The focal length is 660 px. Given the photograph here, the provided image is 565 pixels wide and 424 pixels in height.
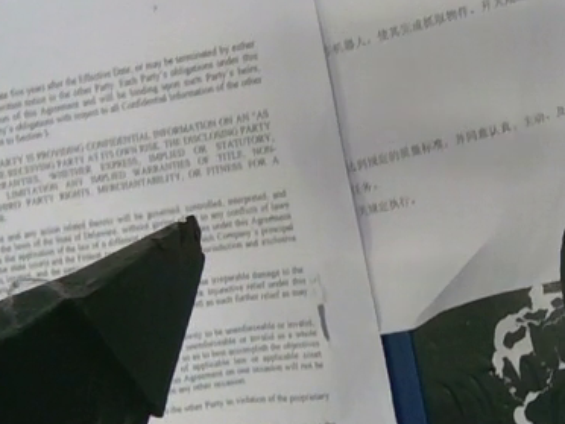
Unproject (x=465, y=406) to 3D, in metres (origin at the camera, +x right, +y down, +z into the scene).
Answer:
(0.076, 0.080, 0.269)

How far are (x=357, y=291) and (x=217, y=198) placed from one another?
6.5 centimetres

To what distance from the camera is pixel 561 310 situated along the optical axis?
247 mm

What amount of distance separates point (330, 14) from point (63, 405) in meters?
0.176

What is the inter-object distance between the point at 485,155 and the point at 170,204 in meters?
0.124

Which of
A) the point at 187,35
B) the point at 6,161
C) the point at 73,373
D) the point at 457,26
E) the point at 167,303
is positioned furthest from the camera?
the point at 6,161

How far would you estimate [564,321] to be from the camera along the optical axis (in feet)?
0.816

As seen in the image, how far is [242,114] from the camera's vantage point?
254 millimetres

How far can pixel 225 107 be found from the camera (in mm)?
255

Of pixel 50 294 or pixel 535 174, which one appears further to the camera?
pixel 535 174

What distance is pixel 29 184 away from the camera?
11.22 inches

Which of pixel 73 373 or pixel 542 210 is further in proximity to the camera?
pixel 542 210

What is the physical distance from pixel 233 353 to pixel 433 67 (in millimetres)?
142

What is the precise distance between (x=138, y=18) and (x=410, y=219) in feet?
0.416

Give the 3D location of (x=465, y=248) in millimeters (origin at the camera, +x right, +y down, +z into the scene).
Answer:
(71, 14, 248)

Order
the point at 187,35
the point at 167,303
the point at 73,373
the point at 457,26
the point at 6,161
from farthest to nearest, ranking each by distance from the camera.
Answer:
the point at 6,161 → the point at 187,35 → the point at 457,26 → the point at 167,303 → the point at 73,373

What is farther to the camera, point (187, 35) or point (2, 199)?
point (2, 199)

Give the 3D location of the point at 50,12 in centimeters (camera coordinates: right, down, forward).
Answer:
(-8.6, -7.6, 26.3)

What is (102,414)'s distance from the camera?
111mm

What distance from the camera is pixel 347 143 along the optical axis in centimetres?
24.8

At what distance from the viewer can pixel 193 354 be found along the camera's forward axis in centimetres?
28.8

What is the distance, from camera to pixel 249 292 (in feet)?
0.896

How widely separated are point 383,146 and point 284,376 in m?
0.104
